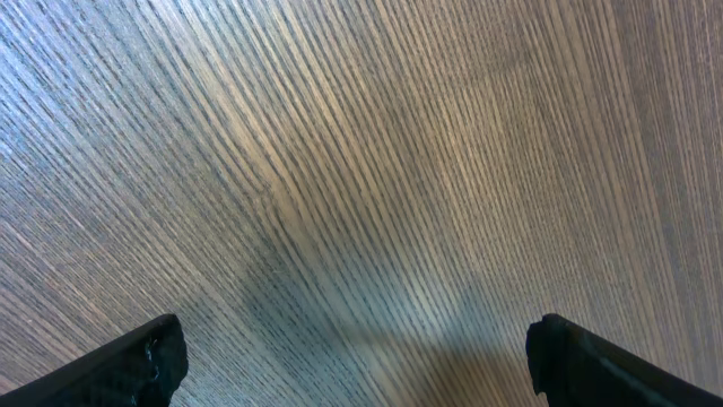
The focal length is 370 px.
**So how far away from us is pixel (64, 101) in this picture?**
9.3 centimetres

**Roughly how much farther back than pixel (289, 158) is pixel (424, 277)?**
2.4 centimetres

**Find the distance between pixel (635, 380) and the camera.**
6.2 centimetres

**Looking at this photo, is pixel (689, 204) or pixel (664, 85) farther from where the picture was taken?**
pixel (689, 204)

**Report the depth value at pixel (703, 339).**
18.6 centimetres

**I need the actual distance from pixel (635, 380) to pixel (689, 204), not the on-screen one.**
13.5 centimetres

